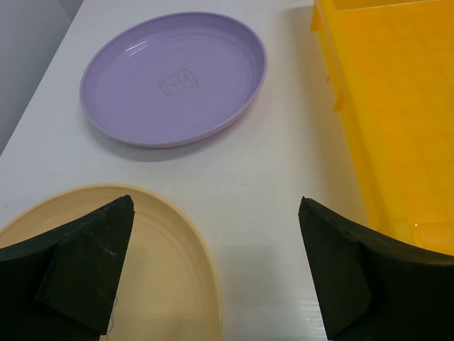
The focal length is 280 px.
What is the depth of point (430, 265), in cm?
5.4
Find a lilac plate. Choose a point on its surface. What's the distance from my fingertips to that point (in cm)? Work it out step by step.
Where the fingertips would meet: pixel (217, 205), depth ~ 14.9 cm
Lilac plate: pixel (179, 76), depth ~ 33.1 cm
Ahead = object depth - fingertip depth = 33.1 - 14.9 = 18.2 cm
Right of the fingertips ~ -5.4 cm
Down from the fingertips ~ -13.1 cm
Distance = sqrt(ahead**2 + right**2 + down**2) = sqrt(18.2**2 + (-5.4)**2 + (-13.1)**2) = 23.1 cm
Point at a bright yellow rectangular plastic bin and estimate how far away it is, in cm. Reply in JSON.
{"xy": [388, 49], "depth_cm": 31.2}
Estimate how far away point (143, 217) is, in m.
0.235
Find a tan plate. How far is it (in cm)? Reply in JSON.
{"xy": [169, 289], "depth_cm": 20.7}
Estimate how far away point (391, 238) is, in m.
0.092
